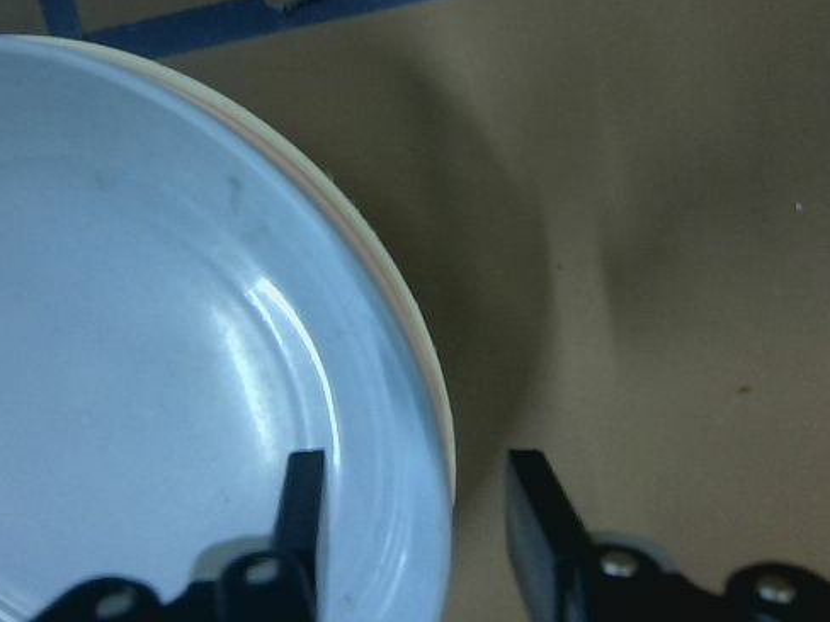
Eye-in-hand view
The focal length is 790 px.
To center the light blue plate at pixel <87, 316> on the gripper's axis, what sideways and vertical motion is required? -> 8.3 cm to the left, then 2.5 cm up
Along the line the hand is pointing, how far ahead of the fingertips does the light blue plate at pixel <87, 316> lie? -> 5.2 cm
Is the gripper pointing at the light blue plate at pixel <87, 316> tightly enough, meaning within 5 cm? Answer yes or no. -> No
